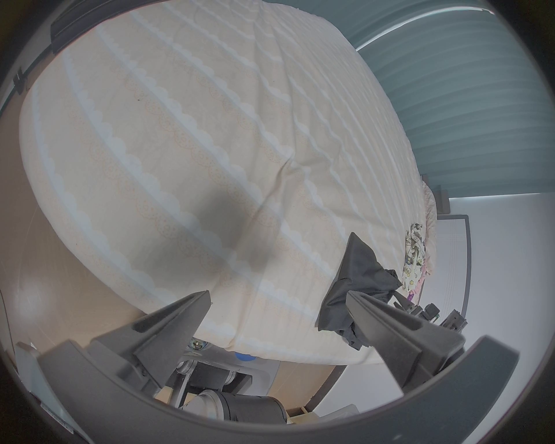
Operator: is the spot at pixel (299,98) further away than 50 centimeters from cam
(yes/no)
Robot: No.
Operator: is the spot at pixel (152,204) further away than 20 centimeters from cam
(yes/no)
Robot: No.
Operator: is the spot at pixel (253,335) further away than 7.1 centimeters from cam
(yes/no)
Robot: Yes.
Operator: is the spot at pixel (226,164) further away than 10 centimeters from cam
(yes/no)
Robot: Yes.
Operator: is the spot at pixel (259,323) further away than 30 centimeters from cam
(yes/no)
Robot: No.
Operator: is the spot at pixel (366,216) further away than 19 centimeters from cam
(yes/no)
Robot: Yes.
